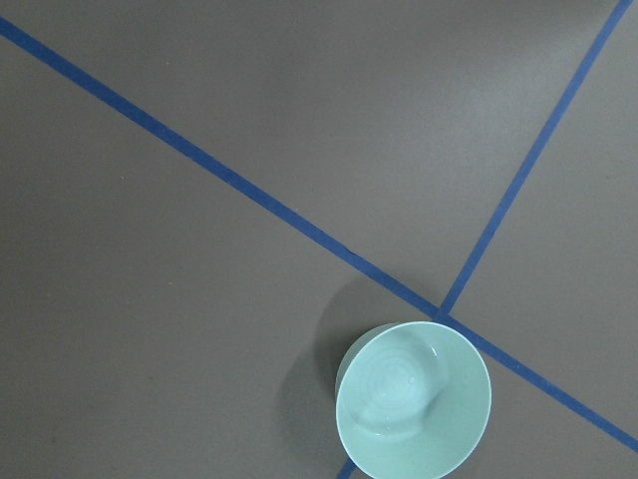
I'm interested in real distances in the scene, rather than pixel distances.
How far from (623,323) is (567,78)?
0.227m

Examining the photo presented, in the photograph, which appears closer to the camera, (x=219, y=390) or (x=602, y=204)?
(x=219, y=390)

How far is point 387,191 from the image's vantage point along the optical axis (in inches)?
14.46

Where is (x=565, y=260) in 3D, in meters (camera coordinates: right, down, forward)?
(0.217, 0.017, 0.407)

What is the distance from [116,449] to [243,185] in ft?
0.702

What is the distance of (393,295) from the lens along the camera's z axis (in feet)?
1.227

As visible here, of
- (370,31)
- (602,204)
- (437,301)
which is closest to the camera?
(370,31)

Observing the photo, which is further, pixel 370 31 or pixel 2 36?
pixel 370 31

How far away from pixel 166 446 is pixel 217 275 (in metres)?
0.132

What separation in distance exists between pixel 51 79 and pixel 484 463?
45.3 cm

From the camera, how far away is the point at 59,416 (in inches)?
12.85

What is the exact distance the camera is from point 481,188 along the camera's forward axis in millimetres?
385

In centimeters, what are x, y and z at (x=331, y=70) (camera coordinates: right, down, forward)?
(0.9, -13.0, 35.1)

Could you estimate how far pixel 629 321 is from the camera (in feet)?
1.394

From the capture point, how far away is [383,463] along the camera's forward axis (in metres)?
0.348

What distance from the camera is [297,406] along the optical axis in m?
0.363

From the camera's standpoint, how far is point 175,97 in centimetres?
32.9

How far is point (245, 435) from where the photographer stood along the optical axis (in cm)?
35.6

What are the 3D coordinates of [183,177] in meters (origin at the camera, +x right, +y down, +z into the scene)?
(-0.097, -0.046, 0.334)

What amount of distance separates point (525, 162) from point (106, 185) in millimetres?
332

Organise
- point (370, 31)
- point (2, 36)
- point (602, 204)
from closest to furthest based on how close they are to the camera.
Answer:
point (2, 36)
point (370, 31)
point (602, 204)

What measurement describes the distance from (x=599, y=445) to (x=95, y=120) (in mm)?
507
